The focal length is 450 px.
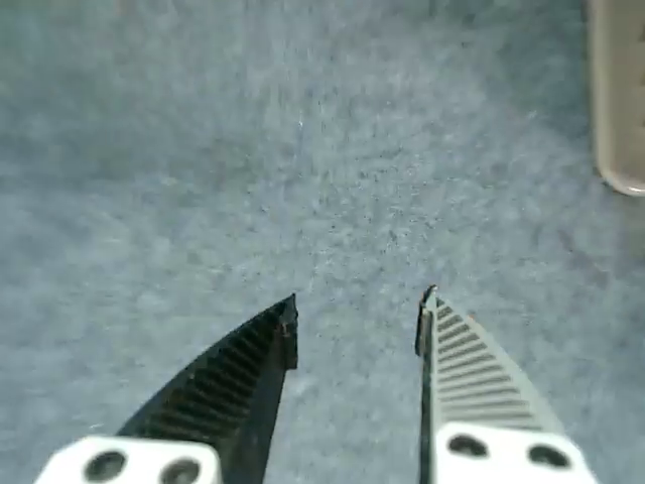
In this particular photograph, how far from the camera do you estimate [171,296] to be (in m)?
0.214

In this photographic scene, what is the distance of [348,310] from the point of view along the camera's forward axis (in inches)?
8.26

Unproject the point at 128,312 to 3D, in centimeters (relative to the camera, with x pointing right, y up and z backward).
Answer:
(-9.1, -3.3, -21.6)

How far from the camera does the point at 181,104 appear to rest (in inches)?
8.12

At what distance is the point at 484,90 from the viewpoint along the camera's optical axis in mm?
198

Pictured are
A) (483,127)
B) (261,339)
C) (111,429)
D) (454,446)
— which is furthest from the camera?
(111,429)

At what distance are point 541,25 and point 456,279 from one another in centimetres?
11.5

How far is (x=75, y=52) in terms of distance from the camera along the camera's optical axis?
20.7 cm

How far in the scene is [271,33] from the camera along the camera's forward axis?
7.94 inches

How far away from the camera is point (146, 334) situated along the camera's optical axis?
21.6cm

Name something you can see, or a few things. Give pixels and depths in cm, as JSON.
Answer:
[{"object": "basket", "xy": [617, 100], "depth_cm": 18.4}]

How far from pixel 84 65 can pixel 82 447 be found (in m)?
0.188

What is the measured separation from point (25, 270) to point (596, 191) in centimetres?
26.3

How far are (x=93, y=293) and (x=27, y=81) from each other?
10.2 centimetres

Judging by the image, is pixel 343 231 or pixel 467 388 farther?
pixel 343 231

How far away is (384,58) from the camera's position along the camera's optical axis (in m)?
0.200

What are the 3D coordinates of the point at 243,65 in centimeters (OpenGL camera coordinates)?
(-3.5, 7.8, -20.3)
